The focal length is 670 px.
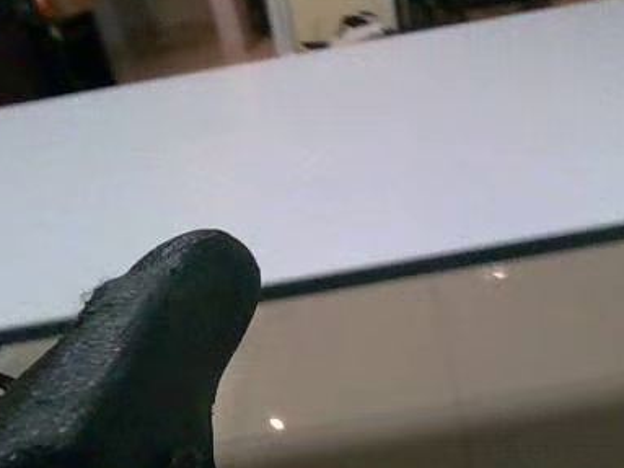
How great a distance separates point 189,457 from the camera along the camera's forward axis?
7.9 centimetres

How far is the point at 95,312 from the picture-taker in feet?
0.259

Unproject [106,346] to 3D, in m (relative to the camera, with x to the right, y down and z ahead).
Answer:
(-0.021, 0.012, 0.072)

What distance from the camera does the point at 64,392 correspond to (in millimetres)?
67

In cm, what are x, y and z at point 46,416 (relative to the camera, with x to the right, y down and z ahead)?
(-2.4, 1.7, 6.4)

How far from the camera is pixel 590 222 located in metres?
0.397

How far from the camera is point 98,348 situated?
0.072 meters

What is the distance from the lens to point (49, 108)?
96.5 cm

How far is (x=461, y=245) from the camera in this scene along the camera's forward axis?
41.0cm

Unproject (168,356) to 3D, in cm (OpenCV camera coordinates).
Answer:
(-1.6, 1.4, 7.7)

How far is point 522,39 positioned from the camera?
2.670 ft

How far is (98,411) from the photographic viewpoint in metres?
0.065
